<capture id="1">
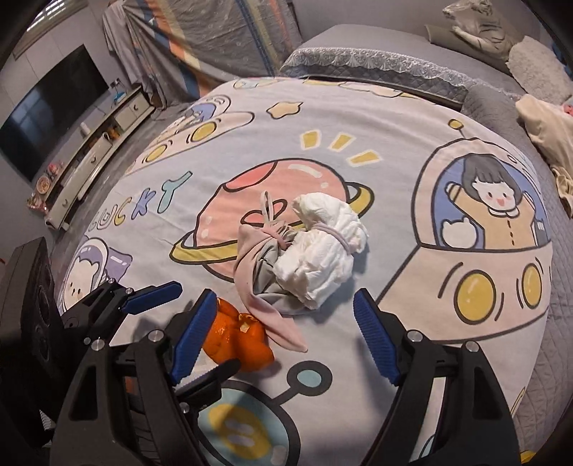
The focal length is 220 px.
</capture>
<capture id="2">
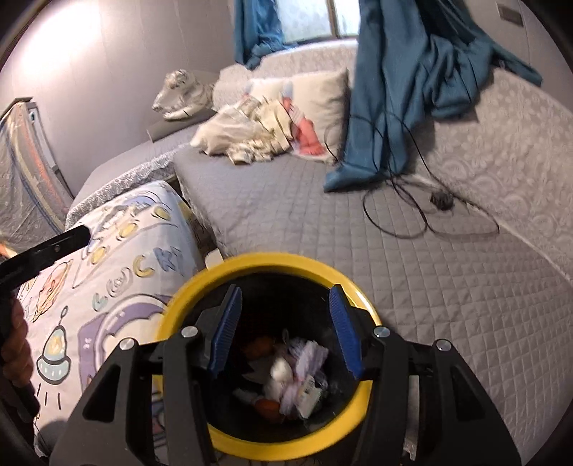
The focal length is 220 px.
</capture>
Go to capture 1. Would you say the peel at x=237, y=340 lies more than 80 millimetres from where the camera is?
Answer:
yes
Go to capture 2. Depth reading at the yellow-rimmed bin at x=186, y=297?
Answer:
Around 262 millimetres.
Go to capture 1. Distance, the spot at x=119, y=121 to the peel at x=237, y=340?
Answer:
Roughly 2878 millimetres.
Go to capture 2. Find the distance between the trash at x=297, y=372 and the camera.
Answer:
Approximately 324 millimetres.
